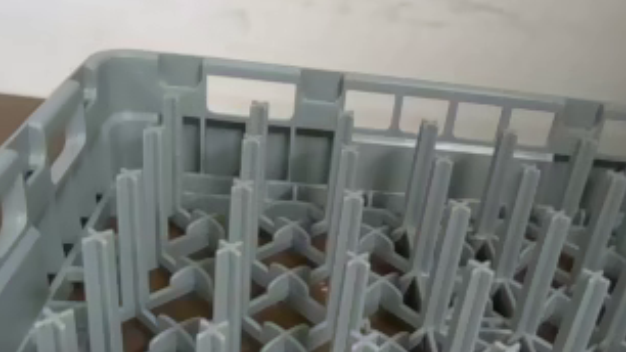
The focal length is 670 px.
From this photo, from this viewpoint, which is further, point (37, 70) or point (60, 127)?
point (37, 70)

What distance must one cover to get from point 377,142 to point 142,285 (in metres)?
0.202

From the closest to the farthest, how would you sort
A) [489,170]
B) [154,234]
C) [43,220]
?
[43,220] → [154,234] → [489,170]

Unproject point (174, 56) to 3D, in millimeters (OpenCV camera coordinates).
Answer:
(-92, -80, 460)

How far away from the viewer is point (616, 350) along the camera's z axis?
0.358 metres

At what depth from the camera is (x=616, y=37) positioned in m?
0.581

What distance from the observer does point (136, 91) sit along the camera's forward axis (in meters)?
0.462

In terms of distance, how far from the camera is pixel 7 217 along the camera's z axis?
12.61 inches

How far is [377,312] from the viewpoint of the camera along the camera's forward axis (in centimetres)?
38.1

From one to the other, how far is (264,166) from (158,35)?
0.625 ft

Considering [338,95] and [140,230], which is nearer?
[140,230]

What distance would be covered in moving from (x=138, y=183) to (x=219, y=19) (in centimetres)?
27.6

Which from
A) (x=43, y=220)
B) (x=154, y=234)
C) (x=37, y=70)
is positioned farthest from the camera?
(x=37, y=70)

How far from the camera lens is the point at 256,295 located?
381mm

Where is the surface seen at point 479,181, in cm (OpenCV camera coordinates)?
(12.2, 0.4, 47.7)

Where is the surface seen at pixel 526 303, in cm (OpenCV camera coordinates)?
(12.1, 7.2, 36.2)

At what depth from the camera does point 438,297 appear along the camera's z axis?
35.4cm

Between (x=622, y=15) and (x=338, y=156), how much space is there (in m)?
0.310

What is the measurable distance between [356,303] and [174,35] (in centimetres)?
38.6

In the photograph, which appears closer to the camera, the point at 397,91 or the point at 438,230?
the point at 438,230

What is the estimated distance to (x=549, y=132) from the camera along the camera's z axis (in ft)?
1.560

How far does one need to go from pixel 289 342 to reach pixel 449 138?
0.219 meters

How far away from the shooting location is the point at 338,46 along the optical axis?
23.54 inches
